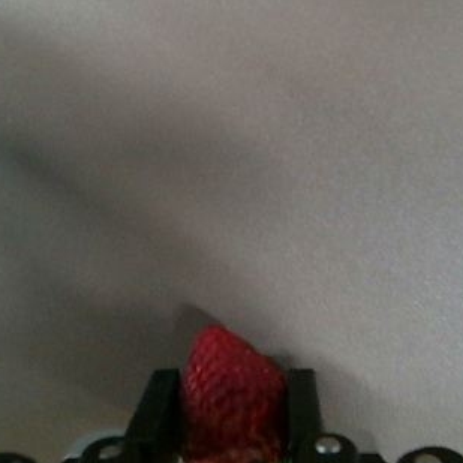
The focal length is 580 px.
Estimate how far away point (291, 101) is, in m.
0.17
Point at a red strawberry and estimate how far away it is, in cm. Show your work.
Pixel: (232, 387)
Opposite edges: (182, 406), (285, 406)
Apparent size = 285 - 182 = 103 px
True size ≈ 2.4 cm
Distance from the camera = focal length × true size / apparent size = 580 × 2.4 / 103 = 13.5 cm
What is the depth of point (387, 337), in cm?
16.1
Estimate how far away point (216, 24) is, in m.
0.17
